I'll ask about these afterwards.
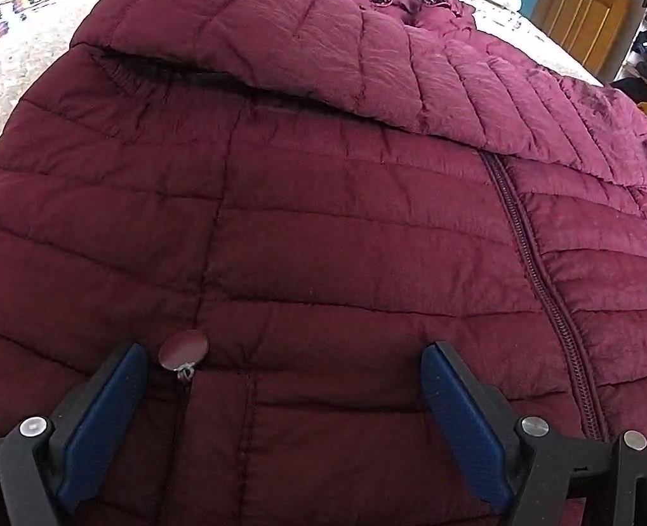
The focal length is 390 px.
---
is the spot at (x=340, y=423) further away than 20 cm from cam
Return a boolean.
false
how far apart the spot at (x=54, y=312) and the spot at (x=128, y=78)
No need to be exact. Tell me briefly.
About 13 cm, straight-line.
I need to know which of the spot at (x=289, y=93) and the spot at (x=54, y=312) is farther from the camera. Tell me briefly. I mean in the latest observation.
The spot at (x=289, y=93) is the farther one.
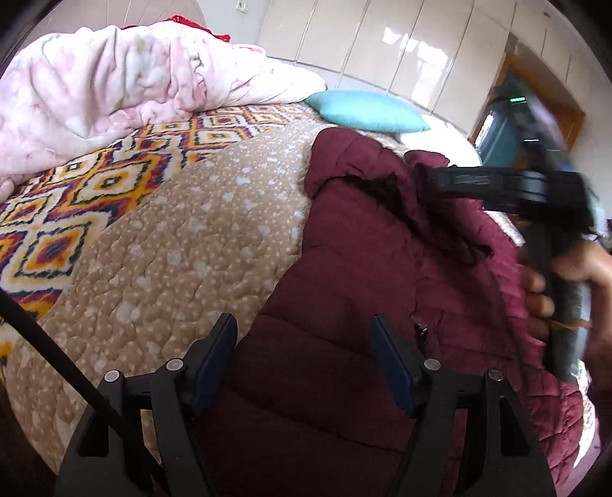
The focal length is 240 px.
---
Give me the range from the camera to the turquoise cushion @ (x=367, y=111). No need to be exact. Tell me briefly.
About 72 cm.
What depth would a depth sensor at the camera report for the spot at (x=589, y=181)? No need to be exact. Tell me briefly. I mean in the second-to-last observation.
Maybe 21 cm.
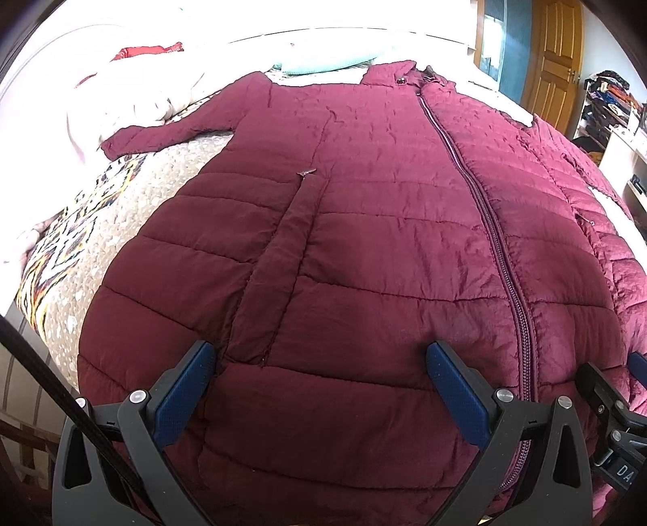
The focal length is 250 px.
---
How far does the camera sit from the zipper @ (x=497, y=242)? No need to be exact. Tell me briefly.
About 14 cm from the camera.
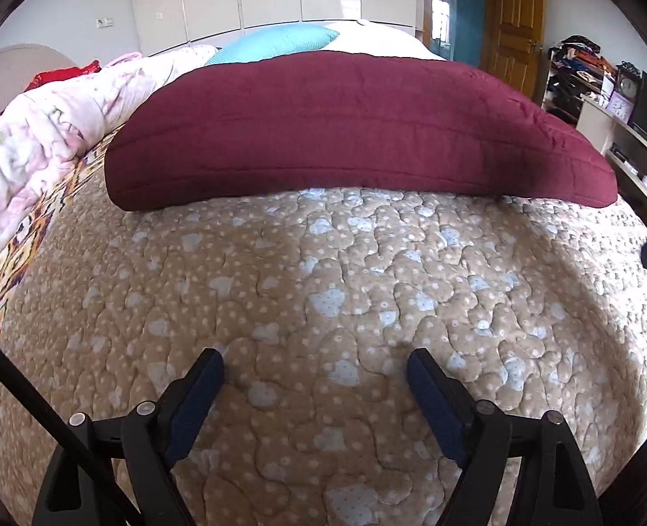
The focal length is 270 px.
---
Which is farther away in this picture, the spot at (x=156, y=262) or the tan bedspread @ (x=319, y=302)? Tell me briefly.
The spot at (x=156, y=262), it's more distant.
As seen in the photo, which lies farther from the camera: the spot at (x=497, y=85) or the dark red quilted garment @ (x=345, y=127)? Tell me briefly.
I think the spot at (x=497, y=85).
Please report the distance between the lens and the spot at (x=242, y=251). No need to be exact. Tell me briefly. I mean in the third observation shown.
14 cm, roughly.
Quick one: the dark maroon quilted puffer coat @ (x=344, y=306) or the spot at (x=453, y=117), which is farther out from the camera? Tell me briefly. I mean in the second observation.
The spot at (x=453, y=117) is the more distant one.
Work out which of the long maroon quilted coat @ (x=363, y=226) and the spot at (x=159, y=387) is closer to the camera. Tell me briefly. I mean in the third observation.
That would be the spot at (x=159, y=387).
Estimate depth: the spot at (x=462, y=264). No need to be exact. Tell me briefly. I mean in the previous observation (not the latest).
It's about 13 cm away.
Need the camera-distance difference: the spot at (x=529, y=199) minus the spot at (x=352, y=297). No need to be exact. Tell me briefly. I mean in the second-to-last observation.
Around 4 cm, I think.
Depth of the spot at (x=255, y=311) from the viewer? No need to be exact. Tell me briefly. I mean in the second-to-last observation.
Roughly 12 cm from the viewpoint.
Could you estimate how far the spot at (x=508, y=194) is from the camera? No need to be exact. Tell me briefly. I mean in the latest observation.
Looks like 19 cm.
